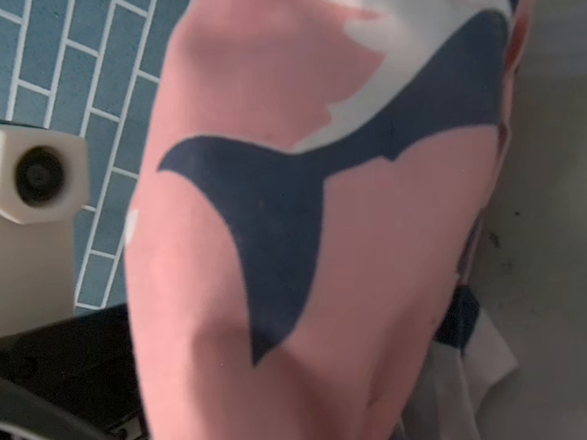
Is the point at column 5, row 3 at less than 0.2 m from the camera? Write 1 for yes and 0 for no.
0

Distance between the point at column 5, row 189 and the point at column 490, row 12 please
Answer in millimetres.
Approximately 133 mm.

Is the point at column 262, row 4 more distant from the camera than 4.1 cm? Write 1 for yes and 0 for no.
1

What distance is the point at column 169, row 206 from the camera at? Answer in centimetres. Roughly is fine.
Estimated at 7 cm.

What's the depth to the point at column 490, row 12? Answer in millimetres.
I'd estimate 70 mm.

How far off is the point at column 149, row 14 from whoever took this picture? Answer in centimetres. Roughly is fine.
49 cm.

